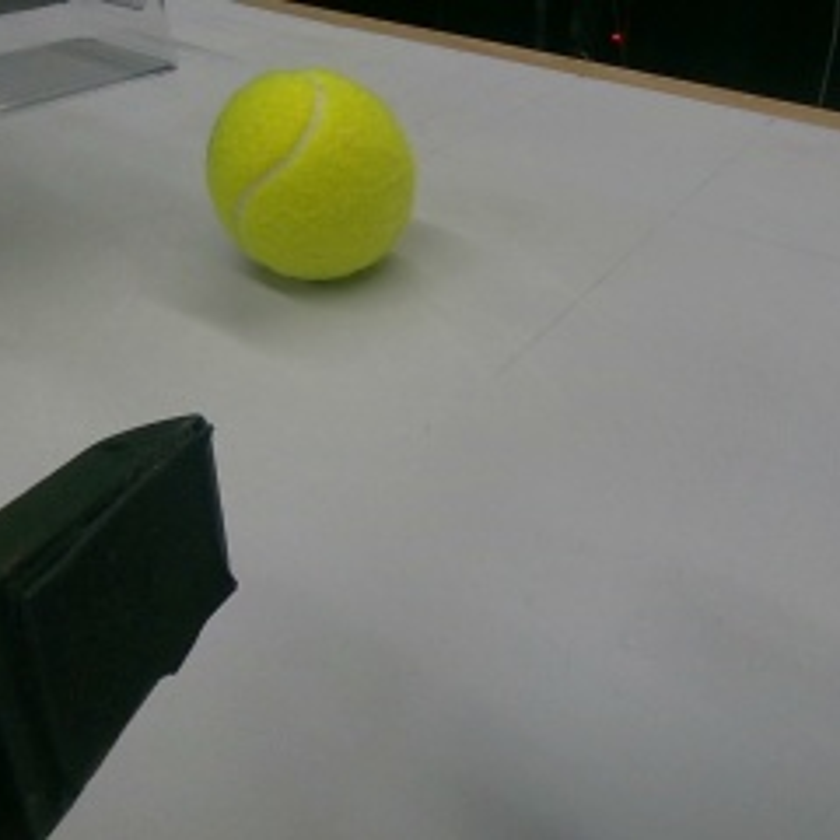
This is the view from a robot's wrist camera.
I'd like to know the width of the ball seen at x=306, y=148. 6.3cm
How far from the camera would you say the ball seen at x=306, y=148 is? 22.1cm
